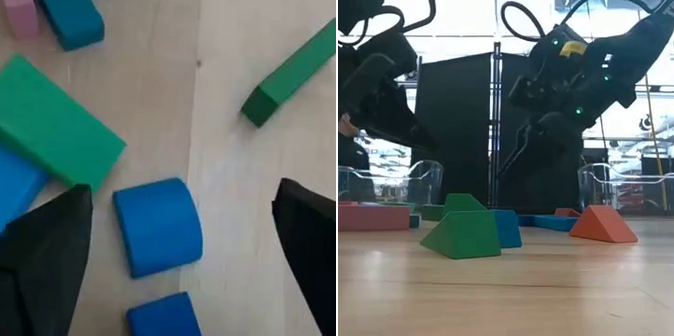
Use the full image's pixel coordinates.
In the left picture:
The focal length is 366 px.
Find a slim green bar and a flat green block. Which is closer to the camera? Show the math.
Slim green bar: pixel (299, 70), depth ≈ 18.5 cm
Flat green block: pixel (47, 122), depth ≈ 14.8 cm
Depths: 14.8 < 18.5
Closer: flat green block
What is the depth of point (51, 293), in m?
0.07
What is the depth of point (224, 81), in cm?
20.5
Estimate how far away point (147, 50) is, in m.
0.21
